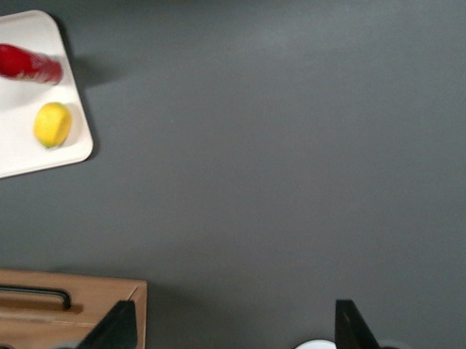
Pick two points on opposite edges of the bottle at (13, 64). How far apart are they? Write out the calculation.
Actual span ≈ 4.7 cm
Endpoints: (10, 78), (18, 47)
Span in the image = sqrt((18 - 10)^2 + (78 - 47)^2) = 32 px
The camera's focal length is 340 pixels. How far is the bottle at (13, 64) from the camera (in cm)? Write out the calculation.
Depth = focal length * actual span / span in the image = 340 * 4.7 / 32 = 49.9 cm
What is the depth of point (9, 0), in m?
0.566
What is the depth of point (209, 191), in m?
0.654
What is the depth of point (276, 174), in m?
0.653
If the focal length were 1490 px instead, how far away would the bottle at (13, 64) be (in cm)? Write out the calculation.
Depth = focal length * actual span / span in the image = 1490 * 4.7 / 32 = 218.8 cm
